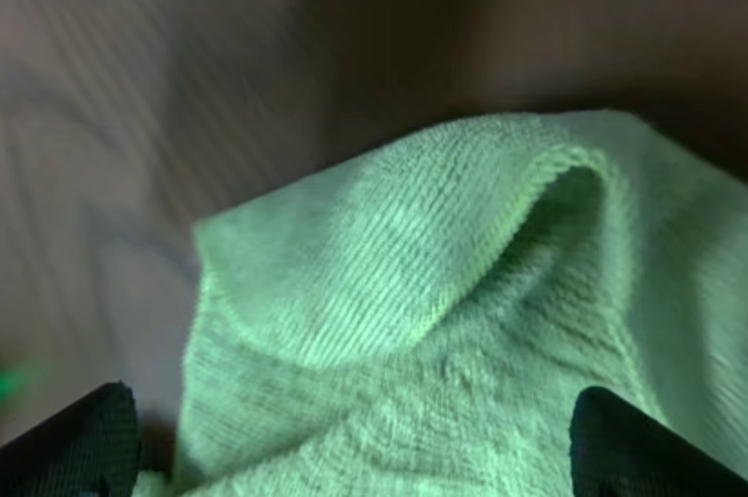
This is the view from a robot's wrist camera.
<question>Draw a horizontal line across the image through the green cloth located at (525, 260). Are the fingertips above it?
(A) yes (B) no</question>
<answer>B</answer>
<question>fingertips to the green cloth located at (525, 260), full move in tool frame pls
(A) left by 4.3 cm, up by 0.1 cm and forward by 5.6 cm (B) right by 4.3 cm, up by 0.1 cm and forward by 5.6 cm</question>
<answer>B</answer>
